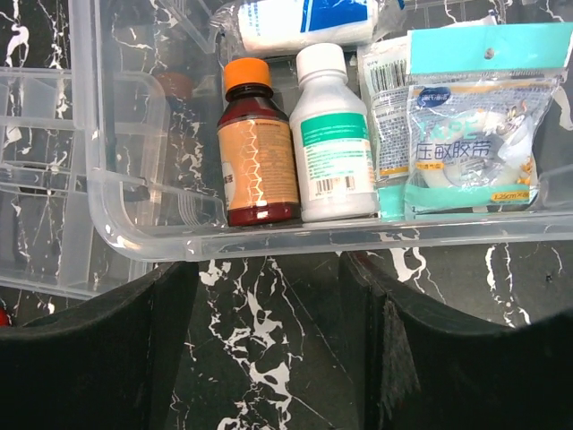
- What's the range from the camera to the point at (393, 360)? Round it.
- about 8 centimetres
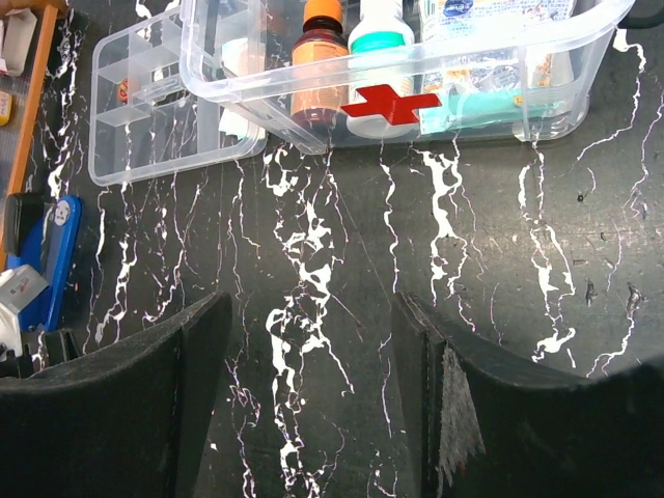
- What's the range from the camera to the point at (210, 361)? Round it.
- about 12 centimetres
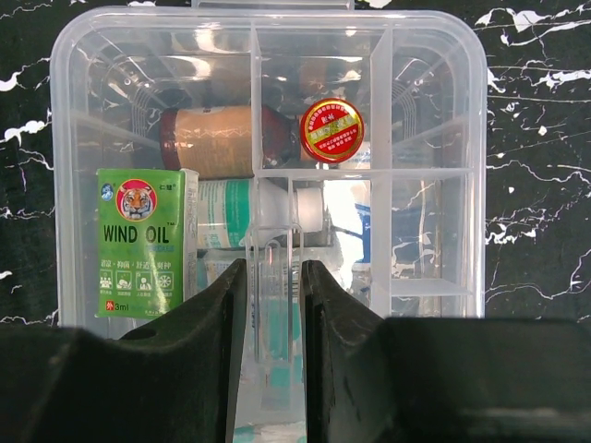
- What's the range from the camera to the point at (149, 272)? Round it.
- about 13 centimetres
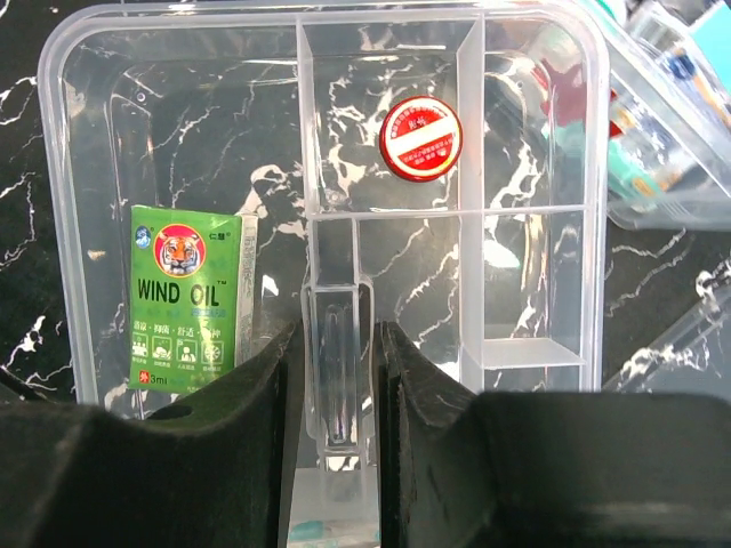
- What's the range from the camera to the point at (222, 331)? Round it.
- about 13 centimetres
